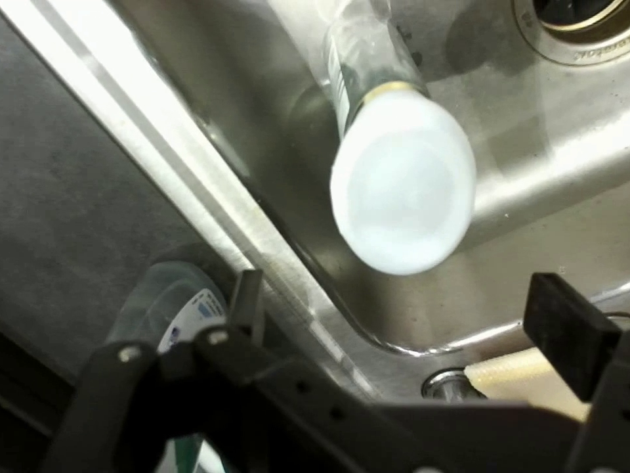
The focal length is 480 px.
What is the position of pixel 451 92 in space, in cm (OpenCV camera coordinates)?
(10.3, -10.8, 36.3)

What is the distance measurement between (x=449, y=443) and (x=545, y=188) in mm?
347

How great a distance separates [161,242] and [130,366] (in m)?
0.20

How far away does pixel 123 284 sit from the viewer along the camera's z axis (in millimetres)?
314

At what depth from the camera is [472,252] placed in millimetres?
388

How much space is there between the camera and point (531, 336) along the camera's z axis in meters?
0.16

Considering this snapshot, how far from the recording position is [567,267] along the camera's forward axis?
332 millimetres

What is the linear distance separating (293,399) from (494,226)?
343mm

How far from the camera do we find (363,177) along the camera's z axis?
0.526 feet

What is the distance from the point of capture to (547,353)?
148 millimetres

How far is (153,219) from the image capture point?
285 mm

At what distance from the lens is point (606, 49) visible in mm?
343

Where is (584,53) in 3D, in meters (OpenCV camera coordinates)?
(0.192, -0.130, 0.345)

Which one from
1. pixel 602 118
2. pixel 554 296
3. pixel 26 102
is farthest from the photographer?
pixel 602 118

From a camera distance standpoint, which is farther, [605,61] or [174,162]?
[605,61]

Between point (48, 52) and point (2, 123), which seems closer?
point (48, 52)

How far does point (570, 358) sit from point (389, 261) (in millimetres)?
66

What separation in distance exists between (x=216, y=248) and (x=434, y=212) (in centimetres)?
16.2

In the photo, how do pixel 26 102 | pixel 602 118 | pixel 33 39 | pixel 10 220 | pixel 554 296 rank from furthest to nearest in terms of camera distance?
1. pixel 602 118
2. pixel 10 220
3. pixel 26 102
4. pixel 33 39
5. pixel 554 296

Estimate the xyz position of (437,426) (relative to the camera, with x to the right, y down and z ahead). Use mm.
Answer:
(22, 35, 89)

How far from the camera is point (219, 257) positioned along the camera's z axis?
30.0 centimetres

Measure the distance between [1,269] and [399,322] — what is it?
0.27 meters

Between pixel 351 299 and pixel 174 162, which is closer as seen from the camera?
pixel 174 162
